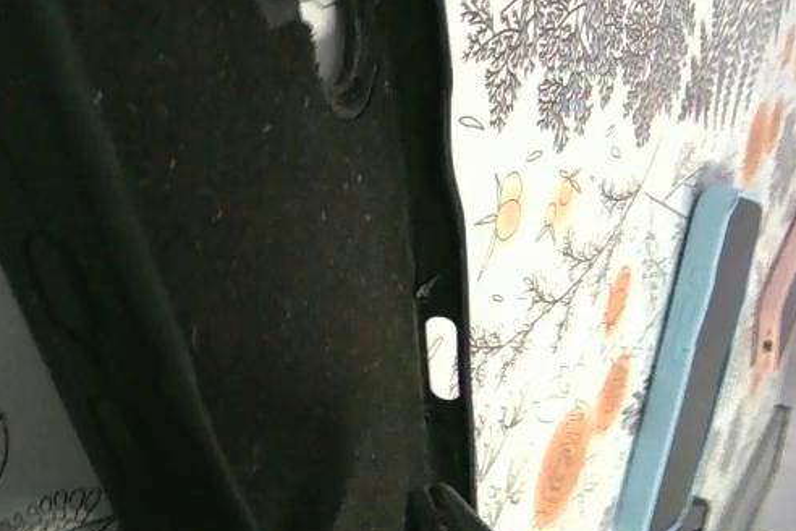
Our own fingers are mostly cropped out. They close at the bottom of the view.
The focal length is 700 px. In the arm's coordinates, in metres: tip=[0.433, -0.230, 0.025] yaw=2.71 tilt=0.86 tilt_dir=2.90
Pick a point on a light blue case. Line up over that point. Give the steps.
Light blue case: pixel (720, 199)
Where the gripper would land: (281, 504)
Gap right in the picture: about 0.240 m
Gap up in the picture: about 0.006 m
Picture right, in the arm's axes = (cos(yaw), sin(yaw)) = (cos(2.71), sin(2.71)) = (-0.908, 0.418)
Picture up, in the arm's axes = (-sin(yaw), cos(yaw)) = (-0.418, -0.908)
Move = gap right * picture right + gap up * picture up = 0.240 * (-0.908, 0.418) + 0.006 * (-0.418, -0.908) = (-0.220, 0.095) m
Target = tip + move = (0.433, -0.230) + (-0.220, 0.095) = (0.213, -0.135) m
Distance to move = sqrt((-0.220)^2 + 0.095^2) = 0.240 m
Already lined up (within 0.02 m)? 0.240 >= 0.02, so no
